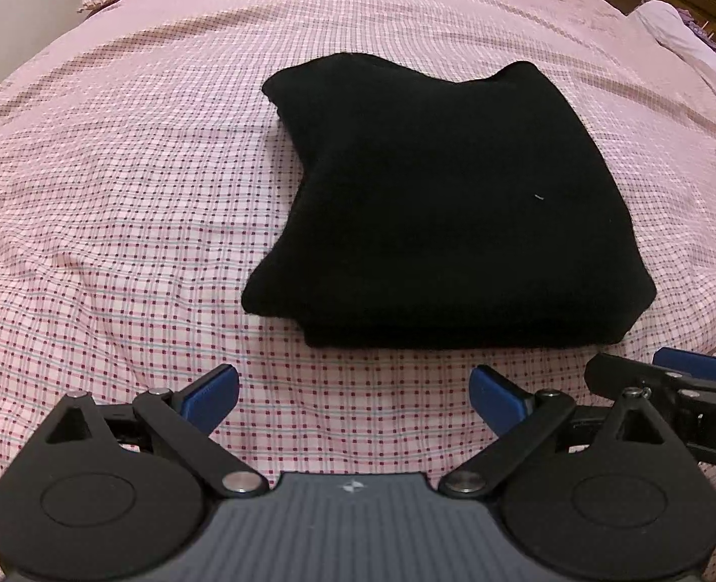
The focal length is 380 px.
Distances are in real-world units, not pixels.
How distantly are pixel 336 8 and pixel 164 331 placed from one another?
59.2 centimetres

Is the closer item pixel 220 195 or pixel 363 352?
pixel 363 352

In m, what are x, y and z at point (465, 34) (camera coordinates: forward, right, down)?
(0.486, 0.173, -0.407)

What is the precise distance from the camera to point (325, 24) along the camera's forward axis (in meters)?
0.456

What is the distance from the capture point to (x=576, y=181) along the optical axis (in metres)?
0.197

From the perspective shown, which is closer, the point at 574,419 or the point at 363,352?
the point at 574,419

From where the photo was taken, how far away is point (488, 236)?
0.180m

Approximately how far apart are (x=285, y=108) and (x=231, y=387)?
18.4 cm

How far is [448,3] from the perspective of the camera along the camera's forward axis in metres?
0.632

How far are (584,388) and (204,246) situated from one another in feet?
0.792

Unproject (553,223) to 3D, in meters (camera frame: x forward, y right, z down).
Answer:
(0.185, 0.107, -0.036)

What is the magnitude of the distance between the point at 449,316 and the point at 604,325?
9.7cm

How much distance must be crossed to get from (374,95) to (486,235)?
0.116m

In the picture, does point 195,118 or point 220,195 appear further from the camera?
point 195,118

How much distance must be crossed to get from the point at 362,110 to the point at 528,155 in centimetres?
10.5

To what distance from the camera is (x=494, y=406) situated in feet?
0.382

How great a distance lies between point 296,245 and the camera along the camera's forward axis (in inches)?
6.91

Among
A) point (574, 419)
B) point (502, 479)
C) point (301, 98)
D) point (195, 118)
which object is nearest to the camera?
point (502, 479)

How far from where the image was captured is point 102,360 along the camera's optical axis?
0.557 feet

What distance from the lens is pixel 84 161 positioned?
256mm

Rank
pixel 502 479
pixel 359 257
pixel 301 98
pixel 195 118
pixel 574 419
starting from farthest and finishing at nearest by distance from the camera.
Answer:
1. pixel 195 118
2. pixel 301 98
3. pixel 359 257
4. pixel 574 419
5. pixel 502 479

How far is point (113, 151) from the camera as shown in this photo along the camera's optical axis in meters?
0.259

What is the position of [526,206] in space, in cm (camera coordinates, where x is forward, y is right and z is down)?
(18.8, 9.1, -4.6)
